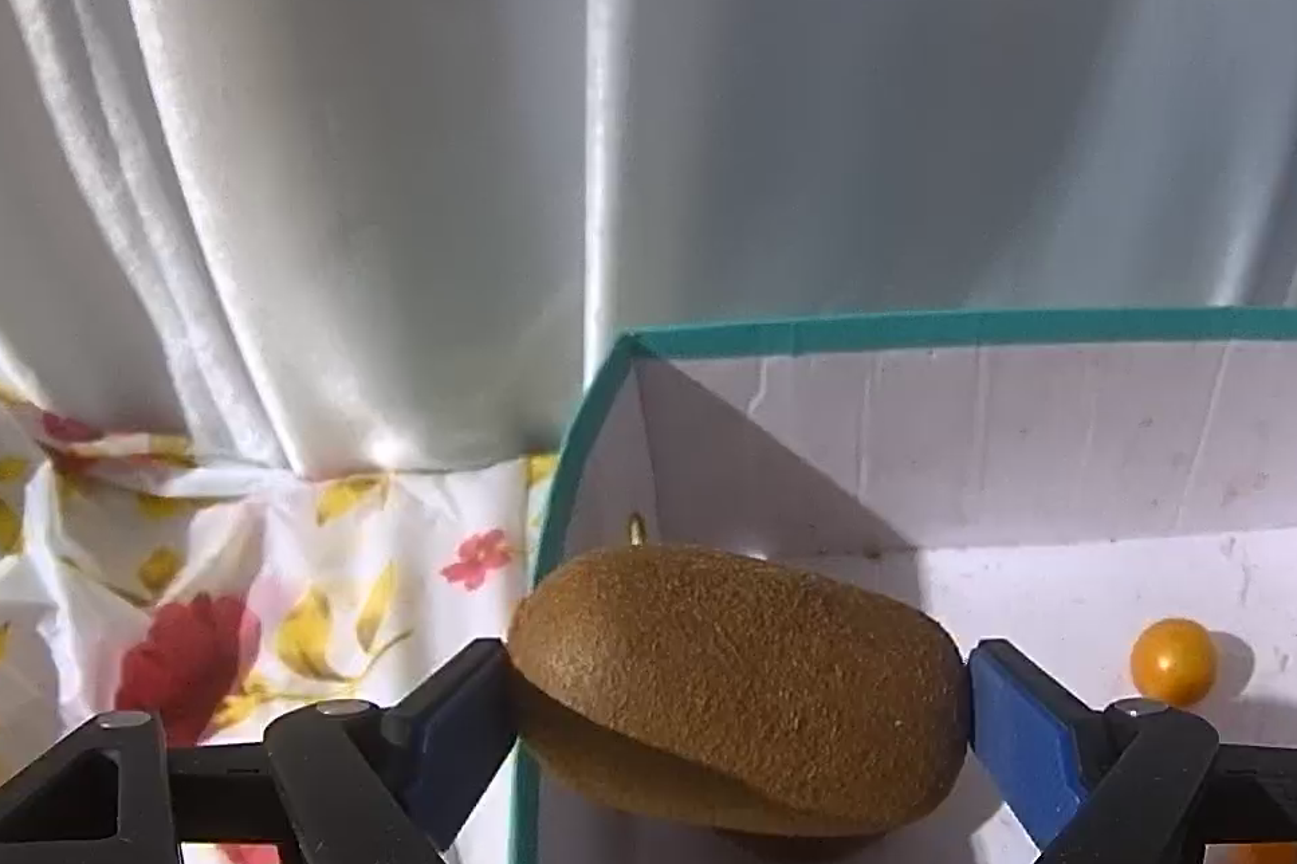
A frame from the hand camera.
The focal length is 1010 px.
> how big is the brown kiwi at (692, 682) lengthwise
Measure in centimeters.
6.3
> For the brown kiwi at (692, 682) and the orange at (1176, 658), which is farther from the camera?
orange
